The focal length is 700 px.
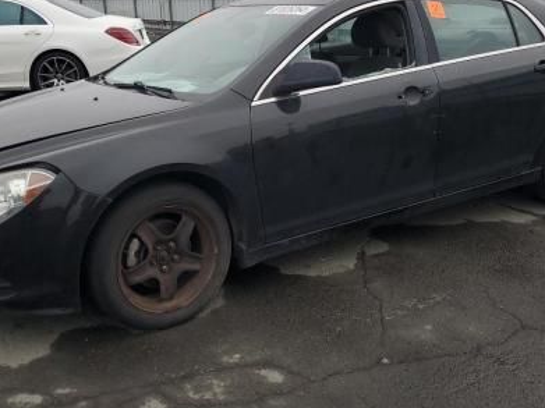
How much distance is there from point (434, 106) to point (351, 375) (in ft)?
5.47

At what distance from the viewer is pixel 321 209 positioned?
359 centimetres

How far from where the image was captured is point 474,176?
418 centimetres

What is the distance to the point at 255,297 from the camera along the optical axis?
3.61 m

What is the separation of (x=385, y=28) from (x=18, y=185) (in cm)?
222

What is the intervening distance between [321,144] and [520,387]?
1434mm

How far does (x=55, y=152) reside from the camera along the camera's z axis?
2954mm

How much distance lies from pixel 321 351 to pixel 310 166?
92 cm

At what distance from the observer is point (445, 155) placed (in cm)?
397

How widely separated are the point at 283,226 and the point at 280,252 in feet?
0.47

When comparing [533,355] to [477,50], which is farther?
[477,50]

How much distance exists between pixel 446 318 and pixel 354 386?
750mm

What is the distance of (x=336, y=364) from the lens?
300 cm

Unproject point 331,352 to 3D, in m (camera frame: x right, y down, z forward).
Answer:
(0.25, 0.64, 3.08)

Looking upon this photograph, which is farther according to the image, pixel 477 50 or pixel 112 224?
pixel 477 50

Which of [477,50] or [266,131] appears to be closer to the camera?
[266,131]

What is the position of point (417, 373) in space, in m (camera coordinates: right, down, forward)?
(0.59, 0.69, 2.91)

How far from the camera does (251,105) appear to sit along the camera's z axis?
10.9ft

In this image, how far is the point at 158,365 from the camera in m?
3.00

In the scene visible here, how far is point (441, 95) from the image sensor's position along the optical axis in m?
3.89

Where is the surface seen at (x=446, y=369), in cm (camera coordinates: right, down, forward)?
(72, 68, 294)
